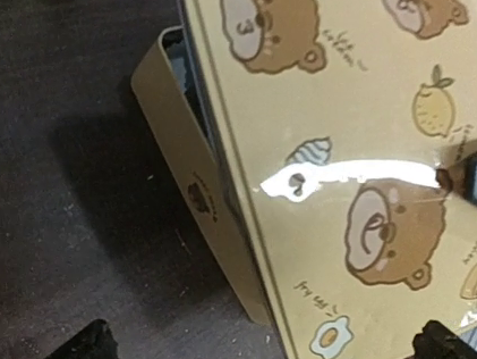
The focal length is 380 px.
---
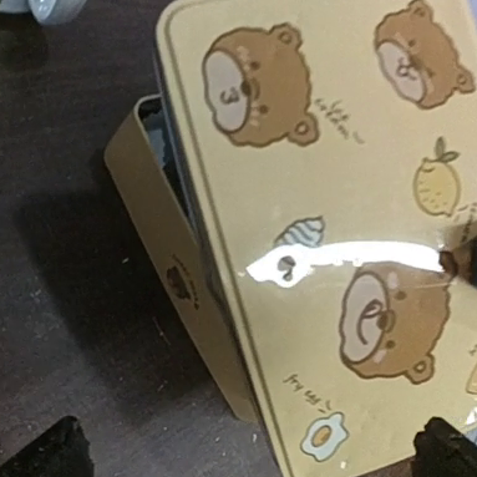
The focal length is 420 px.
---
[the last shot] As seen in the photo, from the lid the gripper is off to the left.
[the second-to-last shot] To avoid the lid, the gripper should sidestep left.
